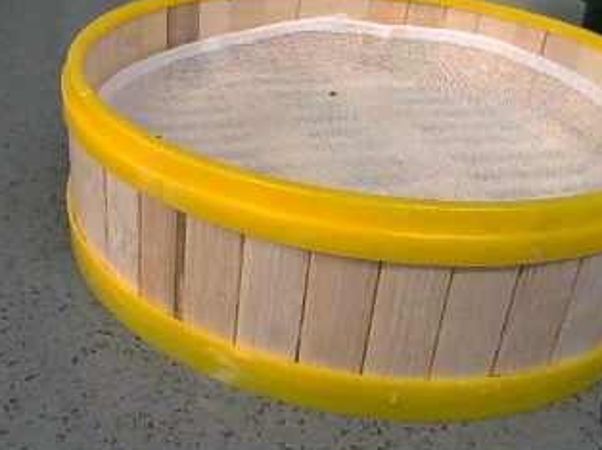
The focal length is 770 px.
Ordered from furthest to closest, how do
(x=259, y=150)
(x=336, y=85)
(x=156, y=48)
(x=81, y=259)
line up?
(x=336, y=85), (x=156, y=48), (x=259, y=150), (x=81, y=259)

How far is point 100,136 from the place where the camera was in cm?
21.3

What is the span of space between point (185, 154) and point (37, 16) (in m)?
0.383

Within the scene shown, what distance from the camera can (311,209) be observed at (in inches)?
7.31

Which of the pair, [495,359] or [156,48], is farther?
[156,48]

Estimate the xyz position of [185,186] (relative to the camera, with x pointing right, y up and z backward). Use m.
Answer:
(-0.030, 0.010, -0.195)

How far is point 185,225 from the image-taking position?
0.657 ft

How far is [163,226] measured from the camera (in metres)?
0.205

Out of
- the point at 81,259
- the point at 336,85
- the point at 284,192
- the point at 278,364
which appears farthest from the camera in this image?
the point at 336,85

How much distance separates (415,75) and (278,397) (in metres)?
0.203

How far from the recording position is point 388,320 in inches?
7.78

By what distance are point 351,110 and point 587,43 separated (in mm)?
98

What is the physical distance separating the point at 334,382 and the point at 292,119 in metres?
0.142

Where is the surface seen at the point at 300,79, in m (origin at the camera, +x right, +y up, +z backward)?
(-0.001, 0.067, -0.355)

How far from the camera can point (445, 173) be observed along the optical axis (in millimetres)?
289

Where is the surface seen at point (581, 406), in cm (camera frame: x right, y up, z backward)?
(8.0, -5.3, -22.9)

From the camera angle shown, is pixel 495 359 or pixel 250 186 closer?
pixel 250 186

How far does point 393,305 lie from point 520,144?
149 mm

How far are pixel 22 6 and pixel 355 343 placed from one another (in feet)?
1.472

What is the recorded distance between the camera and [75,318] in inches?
9.27

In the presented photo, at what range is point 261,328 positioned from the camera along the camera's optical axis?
206 mm

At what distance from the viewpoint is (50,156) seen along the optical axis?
1.092 feet

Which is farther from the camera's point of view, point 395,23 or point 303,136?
point 395,23
